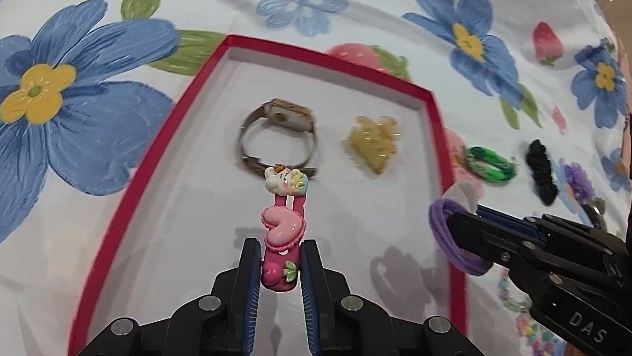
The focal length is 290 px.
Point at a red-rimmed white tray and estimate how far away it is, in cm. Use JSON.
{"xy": [187, 212], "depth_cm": 17.2}
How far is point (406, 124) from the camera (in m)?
0.258
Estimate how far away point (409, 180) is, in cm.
22.0
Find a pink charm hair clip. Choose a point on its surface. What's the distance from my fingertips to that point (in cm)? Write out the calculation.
Where the fingertips would meet: pixel (278, 251), depth ≈ 13.1 cm
Pink charm hair clip: pixel (286, 223), depth ≈ 12.3 cm
Forward = object depth - fingertip depth = 12.3 - 13.1 = -0.8 cm
Right of the fingertips ≈ 0.3 cm
Down from the fingertips ≈ -1.5 cm
Total distance = √(forward² + right² + down²) = √((-0.8)² + 0.3² + (-1.5)²) = 1.7 cm
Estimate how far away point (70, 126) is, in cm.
17.7
